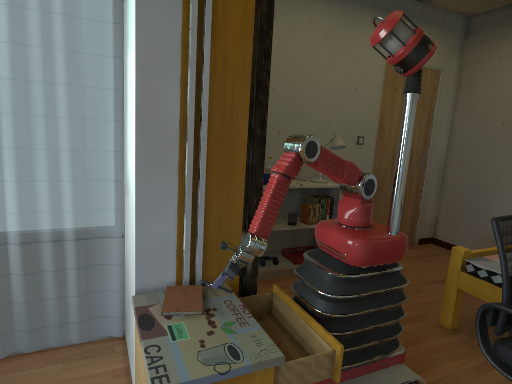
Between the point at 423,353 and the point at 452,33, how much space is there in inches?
132.03

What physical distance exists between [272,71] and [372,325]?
218.5cm

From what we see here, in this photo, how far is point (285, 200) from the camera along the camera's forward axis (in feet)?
10.508

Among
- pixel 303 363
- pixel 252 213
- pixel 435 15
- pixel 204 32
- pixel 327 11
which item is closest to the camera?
pixel 303 363

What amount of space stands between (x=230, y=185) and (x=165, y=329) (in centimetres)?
62.7

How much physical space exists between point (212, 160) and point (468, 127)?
3484mm

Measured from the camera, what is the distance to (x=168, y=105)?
1.329 meters

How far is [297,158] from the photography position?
4.124 ft

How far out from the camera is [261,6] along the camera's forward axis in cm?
149.2

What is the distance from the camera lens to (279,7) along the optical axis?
9.383 ft

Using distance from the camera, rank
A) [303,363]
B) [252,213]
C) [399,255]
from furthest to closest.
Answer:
[252,213], [399,255], [303,363]

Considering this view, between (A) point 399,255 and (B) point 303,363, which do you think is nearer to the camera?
(B) point 303,363

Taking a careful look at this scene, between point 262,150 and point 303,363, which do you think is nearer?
point 303,363

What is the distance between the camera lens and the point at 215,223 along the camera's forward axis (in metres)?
1.505

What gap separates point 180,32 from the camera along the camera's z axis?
1.297 metres

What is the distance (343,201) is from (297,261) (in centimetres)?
156.8

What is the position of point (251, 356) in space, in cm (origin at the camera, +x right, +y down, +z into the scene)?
(-1.4, 50.5, 106.0)

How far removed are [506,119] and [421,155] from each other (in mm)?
837

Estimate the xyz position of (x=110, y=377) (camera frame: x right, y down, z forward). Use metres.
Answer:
(-0.711, 0.907, 1.687)

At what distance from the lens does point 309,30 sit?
3.013 meters

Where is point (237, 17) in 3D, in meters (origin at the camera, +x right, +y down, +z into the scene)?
(-0.074, -0.697, 1.378)

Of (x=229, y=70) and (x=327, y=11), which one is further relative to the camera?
(x=327, y=11)

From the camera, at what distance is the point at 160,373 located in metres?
0.963
